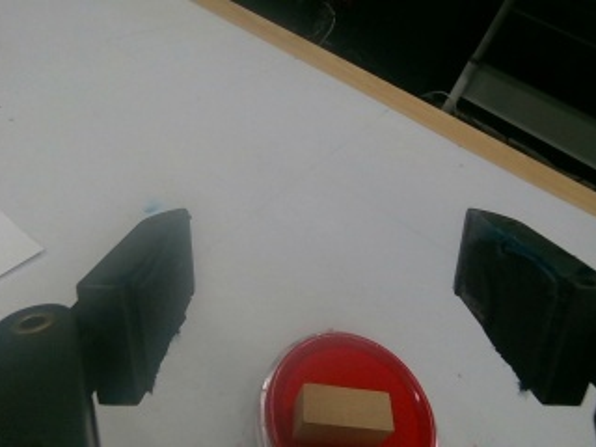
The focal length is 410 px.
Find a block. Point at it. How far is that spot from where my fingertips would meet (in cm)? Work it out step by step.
Where the fingertips would meet: pixel (325, 246), depth ≈ 11.2 cm
Block: pixel (345, 412), depth ≈ 15.1 cm
Ahead = object depth - fingertip depth = 15.1 - 11.2 = 3.9 cm
Right of the fingertips ≈ 1.1 cm
Down from the fingertips ≈ 6.4 cm
Straight-line distance = sqrt(ahead^2 + right^2 + down^2) = sqrt(3.9^2 + 1.1^2 + 6.4^2) = 7.6 cm
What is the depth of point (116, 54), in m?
0.37
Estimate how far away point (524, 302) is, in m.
0.08
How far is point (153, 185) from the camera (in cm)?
26.3
